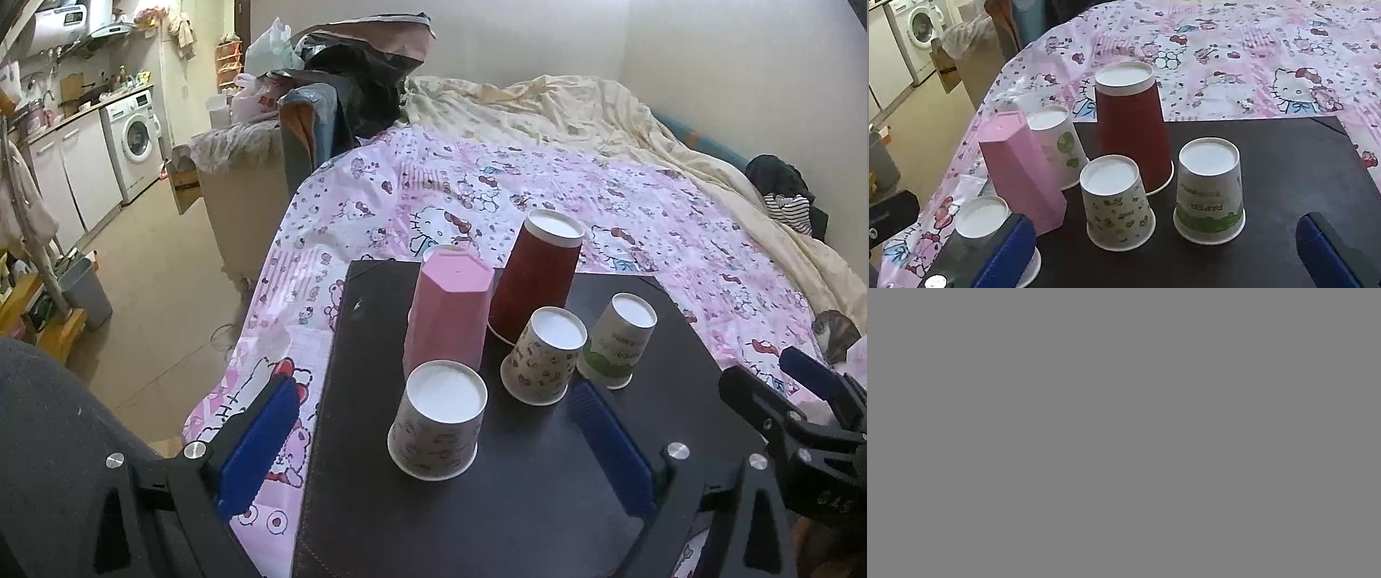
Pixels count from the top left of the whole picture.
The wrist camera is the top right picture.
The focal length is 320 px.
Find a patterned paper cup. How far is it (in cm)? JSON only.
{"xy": [1116, 205], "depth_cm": 25.6}
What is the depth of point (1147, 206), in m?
0.287
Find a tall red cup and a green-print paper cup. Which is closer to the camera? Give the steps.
Tall red cup: pixel (1133, 127), depth ≈ 30.0 cm
Green-print paper cup: pixel (1210, 192), depth ≈ 25.4 cm
Compare the depths: 25.4 < 30.0
Closer: green-print paper cup
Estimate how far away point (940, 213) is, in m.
0.314
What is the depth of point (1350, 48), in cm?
57.8
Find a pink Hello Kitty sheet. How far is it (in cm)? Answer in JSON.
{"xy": [1333, 70], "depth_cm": 51.4}
